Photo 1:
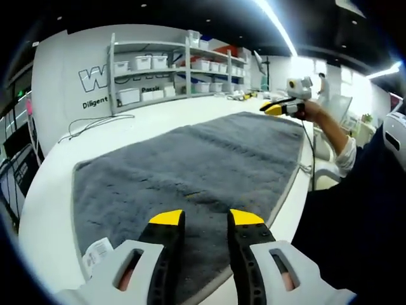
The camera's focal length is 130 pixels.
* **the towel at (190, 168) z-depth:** 22 cm
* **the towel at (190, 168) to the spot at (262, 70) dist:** 222 cm
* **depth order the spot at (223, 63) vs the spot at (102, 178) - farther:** the spot at (223, 63)
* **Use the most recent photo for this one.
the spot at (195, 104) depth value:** 92 cm
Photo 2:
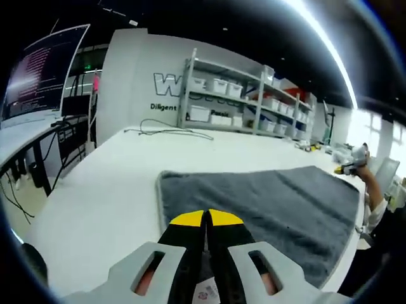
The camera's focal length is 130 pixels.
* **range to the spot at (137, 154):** 39 cm
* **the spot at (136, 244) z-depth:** 12 cm
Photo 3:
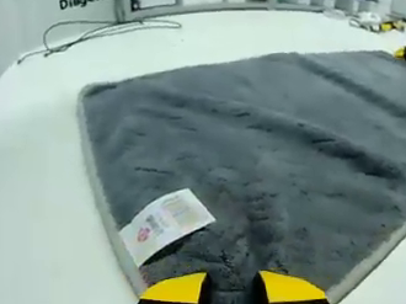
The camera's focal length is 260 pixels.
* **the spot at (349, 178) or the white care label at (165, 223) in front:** the white care label at (165, 223)
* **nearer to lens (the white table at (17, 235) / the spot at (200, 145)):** the white table at (17, 235)
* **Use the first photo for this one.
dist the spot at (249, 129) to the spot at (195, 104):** 62 cm
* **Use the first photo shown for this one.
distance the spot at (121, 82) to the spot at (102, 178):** 272 cm
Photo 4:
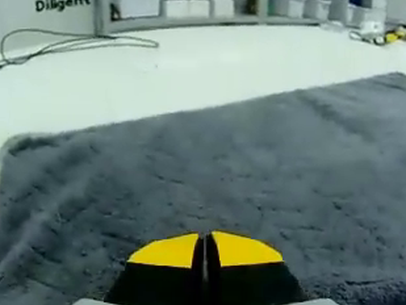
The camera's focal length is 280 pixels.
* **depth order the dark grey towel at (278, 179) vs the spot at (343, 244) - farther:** the dark grey towel at (278, 179)
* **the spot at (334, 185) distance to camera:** 19 cm
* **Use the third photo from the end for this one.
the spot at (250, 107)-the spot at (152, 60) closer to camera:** the spot at (152, 60)
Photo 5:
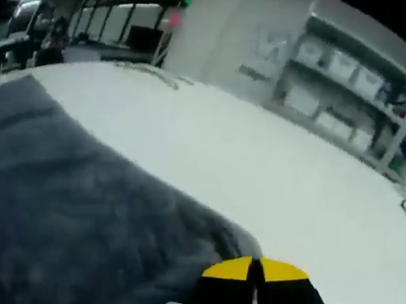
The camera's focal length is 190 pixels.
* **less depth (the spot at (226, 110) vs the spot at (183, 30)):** the spot at (226, 110)
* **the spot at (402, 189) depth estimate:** 52 cm
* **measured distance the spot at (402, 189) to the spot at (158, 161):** 101 cm
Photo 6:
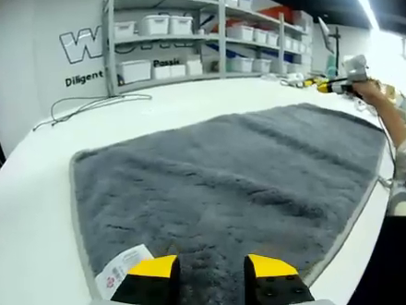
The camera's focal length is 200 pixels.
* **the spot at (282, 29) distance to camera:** 301 cm
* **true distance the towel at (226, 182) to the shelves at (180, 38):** 242 cm
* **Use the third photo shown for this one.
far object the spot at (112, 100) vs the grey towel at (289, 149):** the spot at (112, 100)
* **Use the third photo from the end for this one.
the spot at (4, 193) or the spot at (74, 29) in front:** the spot at (4, 193)
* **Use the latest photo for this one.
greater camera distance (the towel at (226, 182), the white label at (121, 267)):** the towel
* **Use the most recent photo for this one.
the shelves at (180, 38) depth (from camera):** 212 cm
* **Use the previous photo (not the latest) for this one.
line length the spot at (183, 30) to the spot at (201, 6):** 46 cm
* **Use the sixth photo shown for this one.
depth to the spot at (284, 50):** 335 cm
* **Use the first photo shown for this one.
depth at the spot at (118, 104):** 193 cm
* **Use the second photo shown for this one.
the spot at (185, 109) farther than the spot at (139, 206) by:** 190 cm
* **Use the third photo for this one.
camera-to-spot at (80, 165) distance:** 20 cm
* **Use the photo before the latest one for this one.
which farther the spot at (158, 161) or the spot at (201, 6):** the spot at (201, 6)
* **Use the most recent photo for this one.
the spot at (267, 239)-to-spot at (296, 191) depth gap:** 5 cm
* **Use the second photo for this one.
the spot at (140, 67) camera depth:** 204 cm
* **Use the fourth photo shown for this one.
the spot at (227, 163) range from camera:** 21 cm
